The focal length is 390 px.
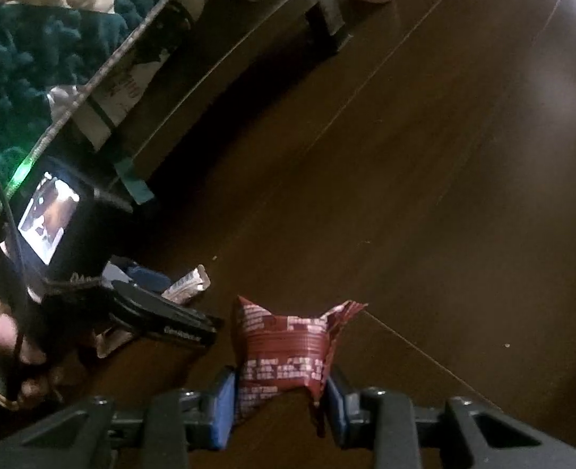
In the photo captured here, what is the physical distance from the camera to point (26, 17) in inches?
6.95

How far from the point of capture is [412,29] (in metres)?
0.41

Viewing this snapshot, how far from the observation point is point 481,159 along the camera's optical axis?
32.0 centimetres

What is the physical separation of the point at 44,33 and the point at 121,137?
0.15 meters

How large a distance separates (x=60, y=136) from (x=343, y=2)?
1.323ft

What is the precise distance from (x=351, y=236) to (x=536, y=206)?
0.16 meters

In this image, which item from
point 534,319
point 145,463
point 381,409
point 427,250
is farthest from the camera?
point 427,250

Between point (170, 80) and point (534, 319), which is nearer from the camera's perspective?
point (534, 319)

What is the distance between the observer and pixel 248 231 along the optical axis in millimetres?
371

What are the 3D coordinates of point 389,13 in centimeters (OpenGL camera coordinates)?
(12.8, 28.6, -44.1)

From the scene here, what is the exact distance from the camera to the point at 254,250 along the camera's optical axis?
36.0 cm

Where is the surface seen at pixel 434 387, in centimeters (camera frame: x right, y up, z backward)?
(10.8, -10.9, -26.3)

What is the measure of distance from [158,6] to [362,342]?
31.0cm

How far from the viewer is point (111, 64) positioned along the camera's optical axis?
0.25 m

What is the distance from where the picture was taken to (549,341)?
0.24m

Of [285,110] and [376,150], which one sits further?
[285,110]

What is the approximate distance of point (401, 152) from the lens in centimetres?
35.0

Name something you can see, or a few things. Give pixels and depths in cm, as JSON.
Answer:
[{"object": "crumpled red wrapper", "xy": [285, 351], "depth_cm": 12.0}]
